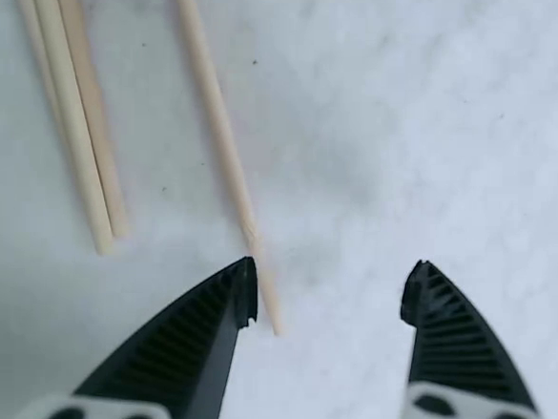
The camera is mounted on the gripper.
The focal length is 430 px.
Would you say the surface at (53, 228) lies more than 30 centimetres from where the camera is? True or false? false
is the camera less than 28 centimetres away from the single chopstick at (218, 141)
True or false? true
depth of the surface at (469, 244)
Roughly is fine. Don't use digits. fifteen centimetres
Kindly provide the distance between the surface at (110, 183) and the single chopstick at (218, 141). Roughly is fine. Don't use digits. four centimetres
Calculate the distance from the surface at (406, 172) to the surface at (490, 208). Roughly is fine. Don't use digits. three centimetres
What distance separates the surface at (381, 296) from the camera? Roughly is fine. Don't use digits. fifteen centimetres
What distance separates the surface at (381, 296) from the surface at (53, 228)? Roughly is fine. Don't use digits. eleven centimetres
